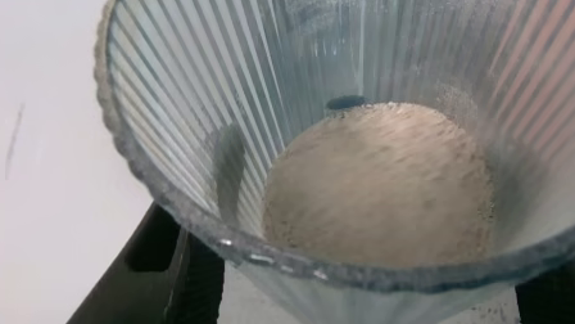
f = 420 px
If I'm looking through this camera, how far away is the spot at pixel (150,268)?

8.5 centimetres

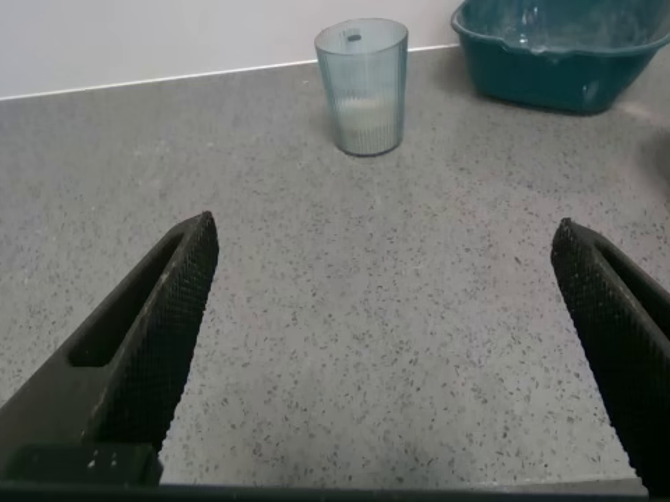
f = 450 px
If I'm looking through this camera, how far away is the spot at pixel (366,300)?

32.8 centimetres

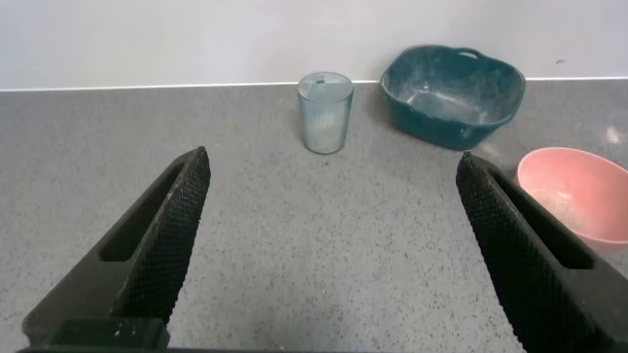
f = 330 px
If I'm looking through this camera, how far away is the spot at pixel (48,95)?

67.9 centimetres

